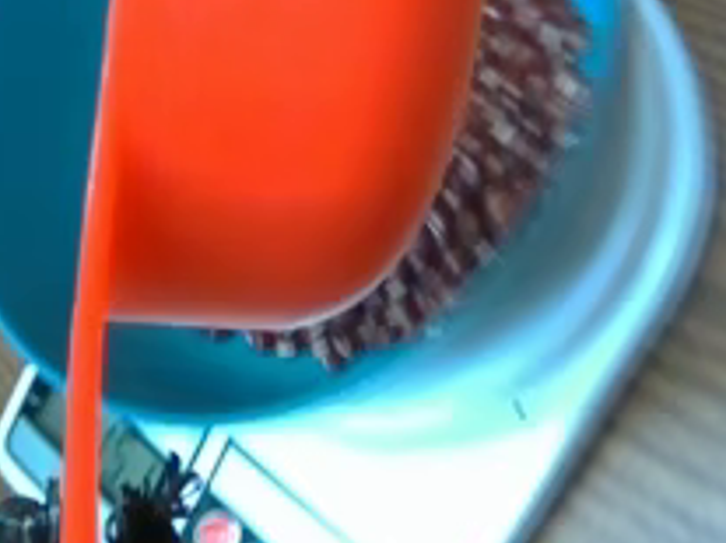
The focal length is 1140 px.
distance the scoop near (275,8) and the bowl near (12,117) approximately 0.209 m
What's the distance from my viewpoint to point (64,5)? approximately 0.297 m
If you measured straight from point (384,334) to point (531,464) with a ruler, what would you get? approximately 0.044 m
